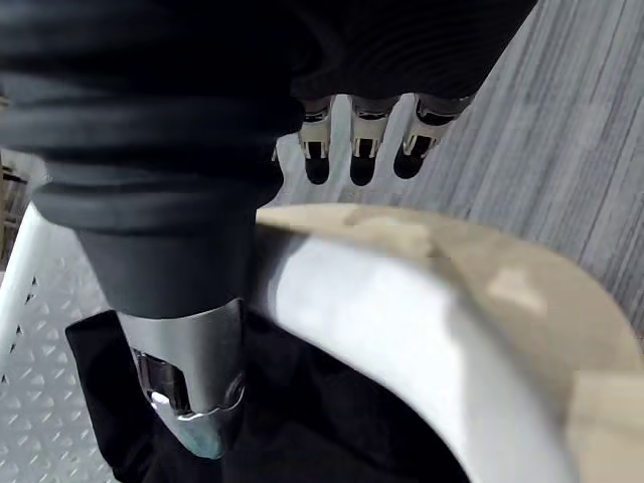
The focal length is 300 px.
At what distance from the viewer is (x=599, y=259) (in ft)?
1.614

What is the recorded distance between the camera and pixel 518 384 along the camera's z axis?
0.265ft

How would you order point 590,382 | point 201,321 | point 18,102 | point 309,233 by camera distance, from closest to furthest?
point 18,102, point 201,321, point 309,233, point 590,382

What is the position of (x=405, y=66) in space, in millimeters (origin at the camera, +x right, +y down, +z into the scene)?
(18, -37, 60)

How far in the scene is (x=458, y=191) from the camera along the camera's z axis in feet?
2.076

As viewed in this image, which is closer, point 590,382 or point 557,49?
point 590,382

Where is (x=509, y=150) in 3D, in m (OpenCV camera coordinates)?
(0.383, -0.202, 0.596)

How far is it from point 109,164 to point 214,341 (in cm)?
4.1

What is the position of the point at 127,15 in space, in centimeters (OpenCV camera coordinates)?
(-1.9, -2.4, 3.1)

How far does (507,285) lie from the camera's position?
0.190 meters

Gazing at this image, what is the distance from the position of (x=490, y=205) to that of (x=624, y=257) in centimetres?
21.4

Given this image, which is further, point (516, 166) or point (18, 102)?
point (516, 166)

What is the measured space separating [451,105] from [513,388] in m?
0.091

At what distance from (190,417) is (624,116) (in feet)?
2.486

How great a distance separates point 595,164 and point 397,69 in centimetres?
66.5

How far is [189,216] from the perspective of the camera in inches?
1.90

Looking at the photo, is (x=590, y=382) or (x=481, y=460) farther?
(x=590, y=382)

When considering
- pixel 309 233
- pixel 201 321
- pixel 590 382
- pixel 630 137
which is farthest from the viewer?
pixel 630 137

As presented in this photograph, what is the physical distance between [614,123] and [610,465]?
64.7cm

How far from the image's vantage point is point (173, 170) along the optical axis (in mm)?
45

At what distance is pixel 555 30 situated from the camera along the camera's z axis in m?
0.579

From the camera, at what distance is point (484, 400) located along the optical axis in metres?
0.078

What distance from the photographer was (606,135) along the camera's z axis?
51.7 centimetres
